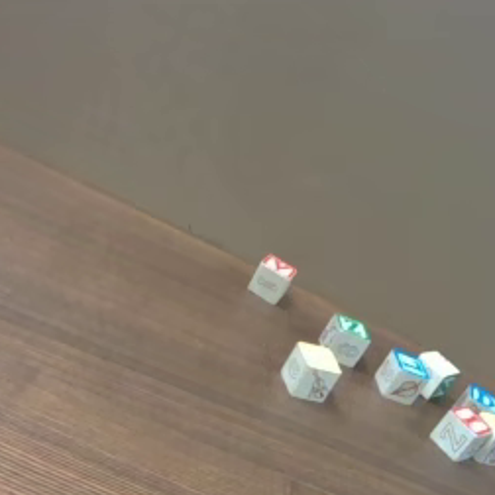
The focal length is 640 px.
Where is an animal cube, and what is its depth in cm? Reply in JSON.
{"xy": [311, 370], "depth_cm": 45.7}
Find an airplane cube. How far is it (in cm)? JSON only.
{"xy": [275, 272], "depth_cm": 56.5}
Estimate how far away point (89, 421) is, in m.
0.35
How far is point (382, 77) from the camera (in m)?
0.55
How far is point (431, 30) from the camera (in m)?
0.53
